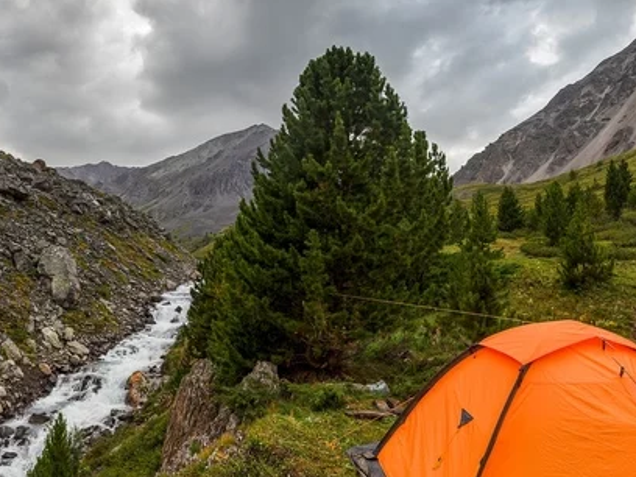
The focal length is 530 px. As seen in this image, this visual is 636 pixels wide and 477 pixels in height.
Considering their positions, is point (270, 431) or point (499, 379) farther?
point (270, 431)

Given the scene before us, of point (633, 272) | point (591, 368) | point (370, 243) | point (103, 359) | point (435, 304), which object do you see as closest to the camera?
point (591, 368)

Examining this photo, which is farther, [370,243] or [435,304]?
[435,304]

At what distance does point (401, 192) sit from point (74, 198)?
50257 mm

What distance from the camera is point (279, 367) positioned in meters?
14.7

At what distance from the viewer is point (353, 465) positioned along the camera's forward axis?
9.08 m

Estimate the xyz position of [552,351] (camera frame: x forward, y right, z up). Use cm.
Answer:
(737, 333, -162)

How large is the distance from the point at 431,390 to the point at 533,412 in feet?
7.15

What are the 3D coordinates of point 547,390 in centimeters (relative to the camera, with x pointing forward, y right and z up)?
(701, 313, -208)

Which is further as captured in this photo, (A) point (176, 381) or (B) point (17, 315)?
(B) point (17, 315)

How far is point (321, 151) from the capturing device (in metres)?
15.1

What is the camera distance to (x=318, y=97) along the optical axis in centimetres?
1619

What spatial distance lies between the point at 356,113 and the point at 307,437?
10.1 metres

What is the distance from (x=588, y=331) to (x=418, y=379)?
19.7 ft

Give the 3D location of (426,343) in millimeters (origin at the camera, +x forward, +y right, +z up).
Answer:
(15894, 3321, -3250)

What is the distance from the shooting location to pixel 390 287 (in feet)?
47.3

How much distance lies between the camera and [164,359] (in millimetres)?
33649

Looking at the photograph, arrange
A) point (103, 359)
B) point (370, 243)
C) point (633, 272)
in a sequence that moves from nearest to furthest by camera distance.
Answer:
point (370, 243) → point (633, 272) → point (103, 359)

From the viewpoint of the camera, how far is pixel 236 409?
40.1 feet

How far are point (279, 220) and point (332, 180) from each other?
1844 mm

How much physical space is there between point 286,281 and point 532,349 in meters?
7.31

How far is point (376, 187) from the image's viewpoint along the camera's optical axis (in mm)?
14372

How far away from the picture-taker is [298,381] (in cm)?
1435
